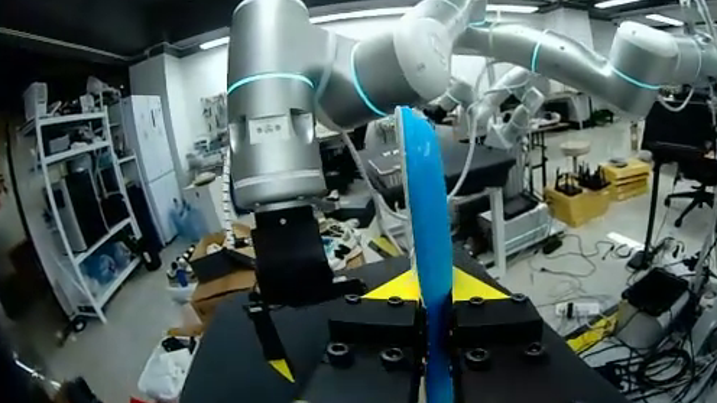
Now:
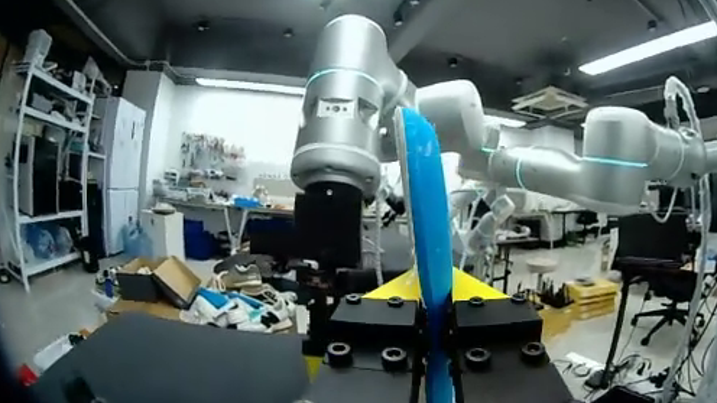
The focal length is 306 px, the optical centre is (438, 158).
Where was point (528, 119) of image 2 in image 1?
[540, 3]
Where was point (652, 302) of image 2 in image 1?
[683, 184]
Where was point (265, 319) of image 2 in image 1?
[338, 253]
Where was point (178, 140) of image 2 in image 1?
[199, 108]
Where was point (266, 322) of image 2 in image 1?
[340, 255]
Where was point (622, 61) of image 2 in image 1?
out of view
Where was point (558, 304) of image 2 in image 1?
[595, 186]
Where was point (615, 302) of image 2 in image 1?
[647, 182]
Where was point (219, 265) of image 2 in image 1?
hidden
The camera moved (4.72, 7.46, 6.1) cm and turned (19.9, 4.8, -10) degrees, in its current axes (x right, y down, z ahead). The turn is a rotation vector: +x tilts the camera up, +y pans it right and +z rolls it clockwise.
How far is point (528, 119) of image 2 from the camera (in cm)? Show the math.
In image 1: (540, 3)
Lens distortion: too large to triangulate
Estimated depth ≈ 593.0 cm
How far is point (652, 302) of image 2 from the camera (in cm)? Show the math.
In image 1: (683, 184)
Lens distortion: too large to triangulate
Estimated depth ≈ 215.1 cm
